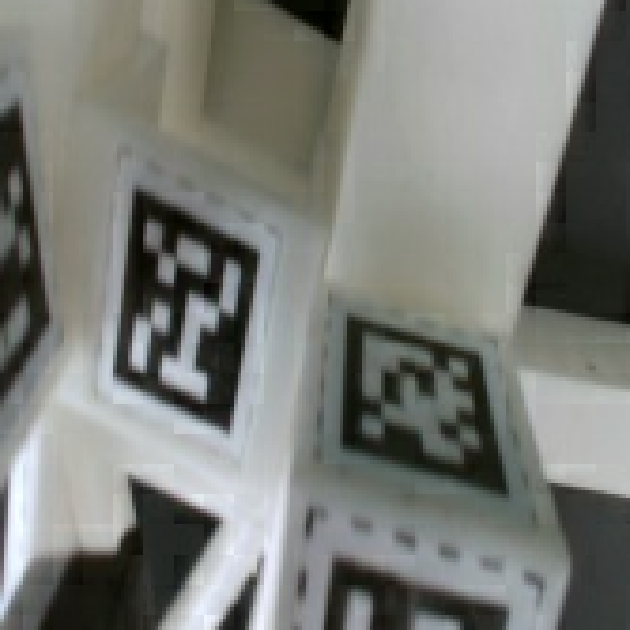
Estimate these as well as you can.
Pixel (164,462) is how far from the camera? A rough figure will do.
11 cm
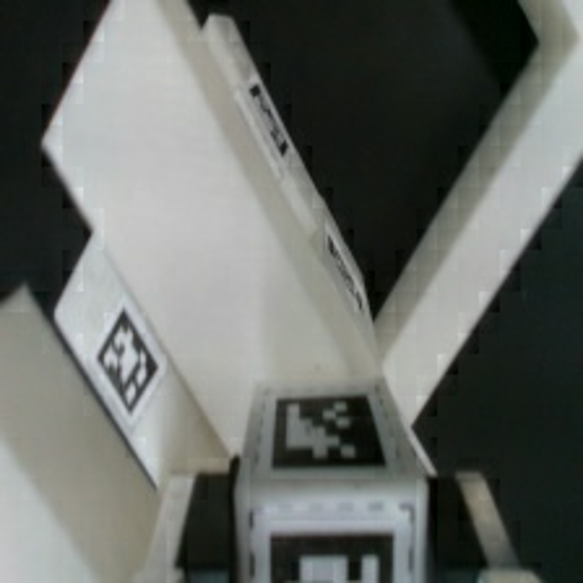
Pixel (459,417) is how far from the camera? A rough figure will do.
20 cm
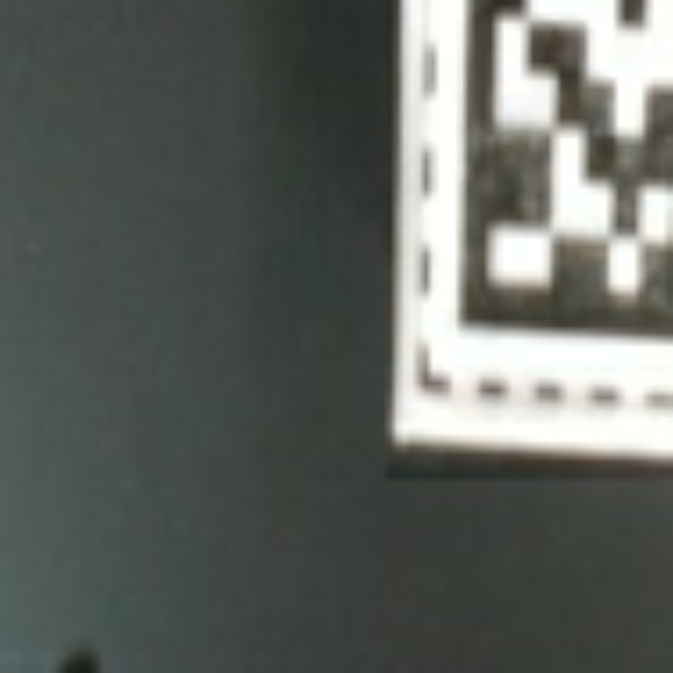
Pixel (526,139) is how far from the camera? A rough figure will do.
9 cm
